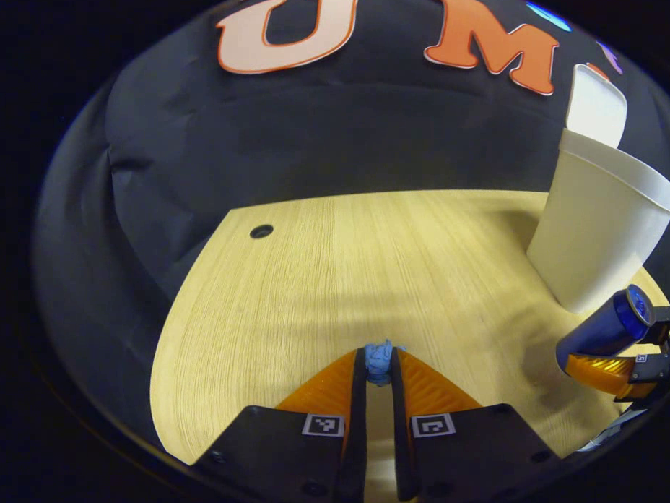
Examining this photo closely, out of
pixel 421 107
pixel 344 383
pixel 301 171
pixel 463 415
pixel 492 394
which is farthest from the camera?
pixel 301 171

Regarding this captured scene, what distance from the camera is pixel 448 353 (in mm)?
222

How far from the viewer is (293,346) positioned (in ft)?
0.849

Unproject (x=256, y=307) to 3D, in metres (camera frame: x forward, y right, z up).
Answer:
(0.314, -0.116, -0.090)

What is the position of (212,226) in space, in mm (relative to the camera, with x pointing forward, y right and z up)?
(568, -338, 75)

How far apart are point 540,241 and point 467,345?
0.839 ft

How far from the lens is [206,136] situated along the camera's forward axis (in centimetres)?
39.0

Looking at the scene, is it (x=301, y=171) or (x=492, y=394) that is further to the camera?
(x=301, y=171)

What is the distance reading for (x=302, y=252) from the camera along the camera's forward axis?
404 mm

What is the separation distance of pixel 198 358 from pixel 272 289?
0.554 ft

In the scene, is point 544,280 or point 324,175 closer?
point 544,280

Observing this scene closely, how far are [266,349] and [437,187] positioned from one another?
1.794 ft

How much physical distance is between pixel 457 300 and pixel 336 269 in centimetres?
18.9

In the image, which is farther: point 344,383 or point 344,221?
point 344,221

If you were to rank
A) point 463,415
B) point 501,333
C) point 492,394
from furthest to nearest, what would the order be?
point 501,333, point 492,394, point 463,415

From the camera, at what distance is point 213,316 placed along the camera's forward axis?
12.03 inches

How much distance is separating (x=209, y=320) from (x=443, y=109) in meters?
0.613

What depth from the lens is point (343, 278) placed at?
0.342 meters

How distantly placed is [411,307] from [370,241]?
0.166 m

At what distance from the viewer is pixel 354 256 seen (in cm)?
38.2

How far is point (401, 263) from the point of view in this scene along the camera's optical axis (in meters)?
0.355

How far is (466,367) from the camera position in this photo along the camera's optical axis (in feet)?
0.662

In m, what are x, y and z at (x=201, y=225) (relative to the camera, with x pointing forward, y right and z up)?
(0.551, -0.365, 0.076)
